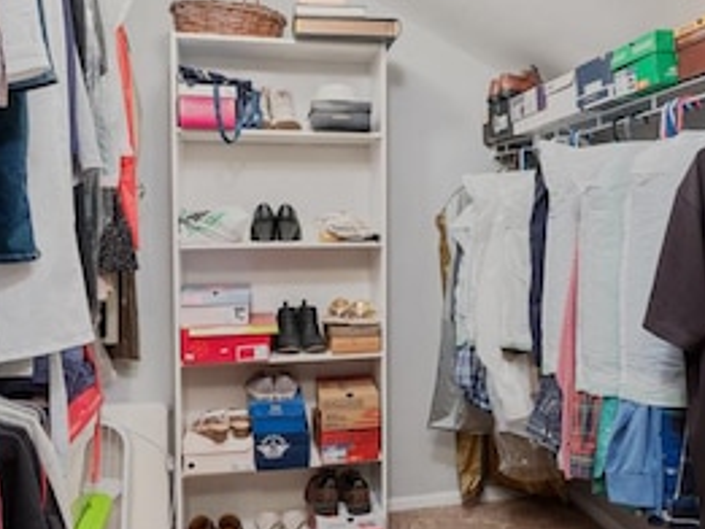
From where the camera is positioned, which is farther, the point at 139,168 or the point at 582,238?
the point at 139,168

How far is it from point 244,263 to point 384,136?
73cm

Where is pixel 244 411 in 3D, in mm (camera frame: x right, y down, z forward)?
(-383, 546, 2920)

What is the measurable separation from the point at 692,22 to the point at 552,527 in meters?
1.94

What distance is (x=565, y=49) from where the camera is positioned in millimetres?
2528

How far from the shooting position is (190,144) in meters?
2.91

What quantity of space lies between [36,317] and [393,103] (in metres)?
2.00

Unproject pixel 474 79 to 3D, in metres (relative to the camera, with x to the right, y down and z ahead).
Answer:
(0.50, -0.75, 3.03)

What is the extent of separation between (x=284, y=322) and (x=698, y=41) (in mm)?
1674

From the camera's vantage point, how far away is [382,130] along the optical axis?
8.86 feet

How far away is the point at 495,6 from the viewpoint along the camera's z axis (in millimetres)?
2466

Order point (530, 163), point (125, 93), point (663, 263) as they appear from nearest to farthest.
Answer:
point (663, 263) → point (125, 93) → point (530, 163)

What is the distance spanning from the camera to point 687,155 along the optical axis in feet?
4.81

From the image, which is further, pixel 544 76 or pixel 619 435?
pixel 544 76

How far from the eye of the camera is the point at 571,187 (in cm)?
178

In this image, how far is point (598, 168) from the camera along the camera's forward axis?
5.57 feet

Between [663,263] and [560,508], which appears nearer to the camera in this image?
[663,263]

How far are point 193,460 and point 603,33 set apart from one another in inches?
76.9

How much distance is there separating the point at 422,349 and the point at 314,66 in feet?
3.92

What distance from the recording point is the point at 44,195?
1249mm

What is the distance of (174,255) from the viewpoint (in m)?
2.69

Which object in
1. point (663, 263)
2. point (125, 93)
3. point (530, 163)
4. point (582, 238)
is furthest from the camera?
point (530, 163)

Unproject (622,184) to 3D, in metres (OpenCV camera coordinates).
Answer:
(0.60, -0.17, 1.61)
